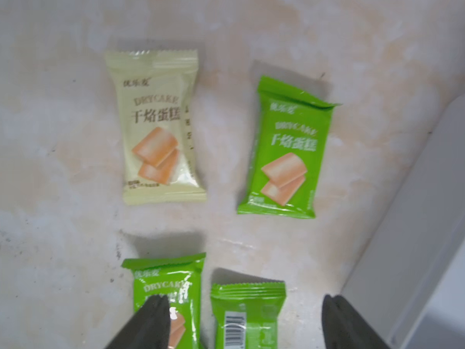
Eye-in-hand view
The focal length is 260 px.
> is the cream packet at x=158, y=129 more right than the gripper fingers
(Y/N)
N.
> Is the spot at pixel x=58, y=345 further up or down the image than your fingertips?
Down.
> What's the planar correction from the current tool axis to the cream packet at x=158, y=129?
Left 1.8 in, up 1.1 in.
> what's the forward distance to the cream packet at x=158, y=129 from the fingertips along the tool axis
Approx. 3.3 in.
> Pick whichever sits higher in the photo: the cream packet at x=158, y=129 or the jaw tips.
The cream packet at x=158, y=129.
